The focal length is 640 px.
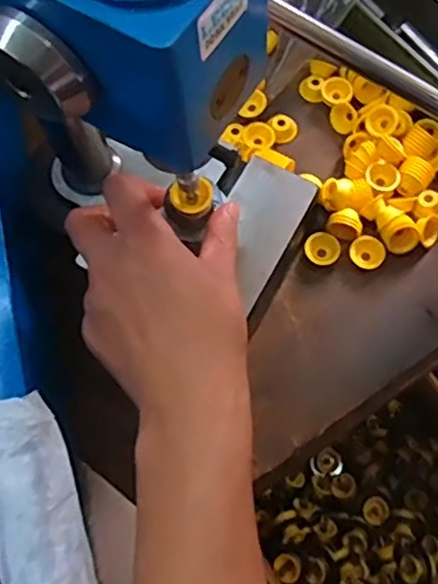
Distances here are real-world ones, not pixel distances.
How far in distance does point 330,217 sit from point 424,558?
0.363 metres

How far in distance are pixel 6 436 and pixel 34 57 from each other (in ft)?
0.543

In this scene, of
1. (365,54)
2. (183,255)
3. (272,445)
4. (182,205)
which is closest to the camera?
(365,54)

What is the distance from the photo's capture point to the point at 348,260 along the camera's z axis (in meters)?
0.447

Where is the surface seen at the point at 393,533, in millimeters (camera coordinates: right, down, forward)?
(171, 231, 637)

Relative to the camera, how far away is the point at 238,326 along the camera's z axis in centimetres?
31.6

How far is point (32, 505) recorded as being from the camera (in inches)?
11.29

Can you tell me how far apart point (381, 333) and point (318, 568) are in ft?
0.929

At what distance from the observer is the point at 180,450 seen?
0.282 metres

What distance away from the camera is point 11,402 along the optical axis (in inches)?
11.68

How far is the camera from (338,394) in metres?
0.423

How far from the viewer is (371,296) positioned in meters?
0.440

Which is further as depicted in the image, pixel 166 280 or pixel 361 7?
pixel 361 7

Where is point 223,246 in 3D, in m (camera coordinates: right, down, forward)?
(0.003, -0.026, 0.353)

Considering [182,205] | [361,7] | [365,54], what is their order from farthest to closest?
1. [361,7]
2. [182,205]
3. [365,54]

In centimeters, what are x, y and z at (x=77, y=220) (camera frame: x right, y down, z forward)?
(-7.6, -4.1, 35.5)

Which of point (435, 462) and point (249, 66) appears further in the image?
point (435, 462)

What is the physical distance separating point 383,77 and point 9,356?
0.729 feet

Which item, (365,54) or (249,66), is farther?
(365,54)

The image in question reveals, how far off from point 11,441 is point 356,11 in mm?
386

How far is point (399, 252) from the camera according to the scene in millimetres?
441

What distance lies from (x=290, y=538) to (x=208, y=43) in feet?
1.723

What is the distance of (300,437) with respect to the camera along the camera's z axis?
1.372 feet
